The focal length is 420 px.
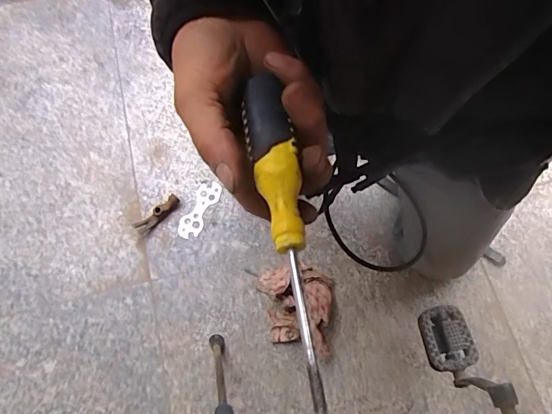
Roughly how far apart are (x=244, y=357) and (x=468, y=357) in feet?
1.210

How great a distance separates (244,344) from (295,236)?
0.606 m

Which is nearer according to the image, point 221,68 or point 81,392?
point 221,68

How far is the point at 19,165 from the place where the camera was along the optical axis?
88.9 centimetres

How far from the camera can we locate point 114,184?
0.872 m

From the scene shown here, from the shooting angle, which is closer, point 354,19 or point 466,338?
point 354,19

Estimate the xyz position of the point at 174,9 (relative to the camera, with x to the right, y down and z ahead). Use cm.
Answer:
(-5.9, -11.5, 24.5)

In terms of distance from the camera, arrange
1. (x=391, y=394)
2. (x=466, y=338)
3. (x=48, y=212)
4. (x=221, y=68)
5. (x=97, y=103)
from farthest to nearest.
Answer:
(x=97, y=103)
(x=48, y=212)
(x=391, y=394)
(x=466, y=338)
(x=221, y=68)

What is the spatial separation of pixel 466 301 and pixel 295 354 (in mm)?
333

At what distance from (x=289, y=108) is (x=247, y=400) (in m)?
0.637

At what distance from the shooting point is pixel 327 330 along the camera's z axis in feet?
2.504

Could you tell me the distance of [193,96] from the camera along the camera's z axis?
221 mm

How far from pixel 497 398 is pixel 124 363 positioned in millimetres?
589

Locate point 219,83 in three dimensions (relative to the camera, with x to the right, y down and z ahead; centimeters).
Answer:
(-3.0, -6.6, 22.4)

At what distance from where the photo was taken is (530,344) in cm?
75.6

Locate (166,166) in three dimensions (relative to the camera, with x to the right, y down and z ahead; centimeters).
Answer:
(-23.1, -8.6, 88.9)

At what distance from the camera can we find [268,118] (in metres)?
0.230

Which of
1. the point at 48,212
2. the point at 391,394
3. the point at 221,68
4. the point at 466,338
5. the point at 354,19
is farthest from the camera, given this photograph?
the point at 48,212

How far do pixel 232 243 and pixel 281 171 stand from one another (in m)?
0.622

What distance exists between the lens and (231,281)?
0.798 m

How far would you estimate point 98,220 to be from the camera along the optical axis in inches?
33.17

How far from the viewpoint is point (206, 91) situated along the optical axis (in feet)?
0.718

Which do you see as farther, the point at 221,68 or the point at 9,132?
the point at 9,132
